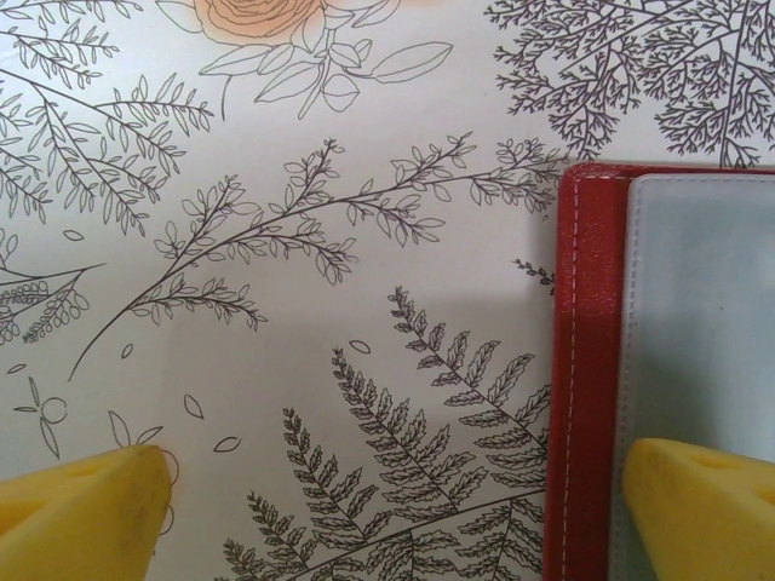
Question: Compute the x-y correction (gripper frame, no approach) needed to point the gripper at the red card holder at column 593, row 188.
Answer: Right 4.1 centimetres / up 4.8 centimetres.

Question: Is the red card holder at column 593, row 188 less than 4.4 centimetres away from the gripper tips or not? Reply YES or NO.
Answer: NO.

